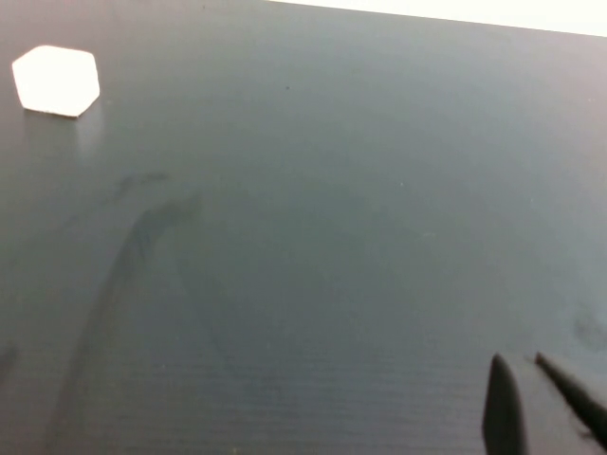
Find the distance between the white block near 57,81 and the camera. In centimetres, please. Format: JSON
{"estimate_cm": 27.1}

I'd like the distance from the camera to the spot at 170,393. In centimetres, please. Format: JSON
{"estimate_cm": 17.8}

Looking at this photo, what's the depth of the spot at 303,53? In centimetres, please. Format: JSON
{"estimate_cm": 36.7}

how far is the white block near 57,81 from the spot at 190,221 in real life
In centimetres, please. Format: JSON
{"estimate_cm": 10.1}

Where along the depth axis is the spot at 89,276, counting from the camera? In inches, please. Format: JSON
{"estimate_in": 8.3}

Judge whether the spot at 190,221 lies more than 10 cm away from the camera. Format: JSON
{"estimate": true}

